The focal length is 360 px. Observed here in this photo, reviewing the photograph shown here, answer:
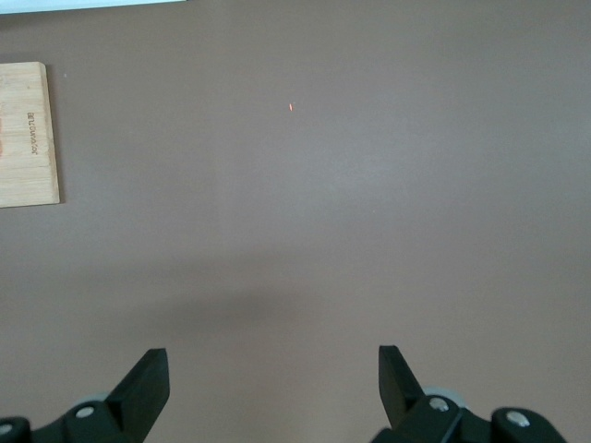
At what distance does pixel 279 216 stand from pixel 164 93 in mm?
292

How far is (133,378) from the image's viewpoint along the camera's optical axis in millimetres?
123

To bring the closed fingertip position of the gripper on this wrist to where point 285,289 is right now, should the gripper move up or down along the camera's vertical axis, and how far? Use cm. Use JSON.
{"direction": "down", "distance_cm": 5.7}

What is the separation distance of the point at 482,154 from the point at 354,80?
25.8cm

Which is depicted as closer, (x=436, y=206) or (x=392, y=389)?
(x=392, y=389)

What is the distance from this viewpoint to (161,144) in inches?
24.43

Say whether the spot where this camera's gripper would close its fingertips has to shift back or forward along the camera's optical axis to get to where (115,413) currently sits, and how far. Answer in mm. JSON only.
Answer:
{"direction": "back", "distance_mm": 51}

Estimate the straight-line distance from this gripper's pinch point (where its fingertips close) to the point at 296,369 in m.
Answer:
0.513

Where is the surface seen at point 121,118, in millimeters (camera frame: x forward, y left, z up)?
(619, 308, 182)

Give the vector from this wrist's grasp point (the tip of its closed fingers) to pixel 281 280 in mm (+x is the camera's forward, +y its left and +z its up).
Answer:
(465, 18, -41)

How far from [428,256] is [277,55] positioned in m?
0.438

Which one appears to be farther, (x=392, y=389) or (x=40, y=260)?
(x=40, y=260)

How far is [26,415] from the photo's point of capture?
63.8 cm

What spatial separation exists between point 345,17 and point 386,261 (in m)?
0.429

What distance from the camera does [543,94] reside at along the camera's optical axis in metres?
0.616

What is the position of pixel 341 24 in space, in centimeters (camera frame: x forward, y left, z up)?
(61.3, -7.5, 34.3)

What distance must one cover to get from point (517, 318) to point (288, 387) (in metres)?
0.426

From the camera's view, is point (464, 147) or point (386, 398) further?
point (464, 147)

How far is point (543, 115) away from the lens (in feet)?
2.027

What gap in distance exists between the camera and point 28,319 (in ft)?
2.072

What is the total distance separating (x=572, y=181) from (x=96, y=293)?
865mm

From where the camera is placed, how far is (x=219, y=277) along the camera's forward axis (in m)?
0.629

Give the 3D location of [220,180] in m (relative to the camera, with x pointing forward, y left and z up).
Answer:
(0.623, 0.135, 0.074)

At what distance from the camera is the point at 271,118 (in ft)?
2.030

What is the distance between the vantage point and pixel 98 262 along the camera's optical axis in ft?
2.061
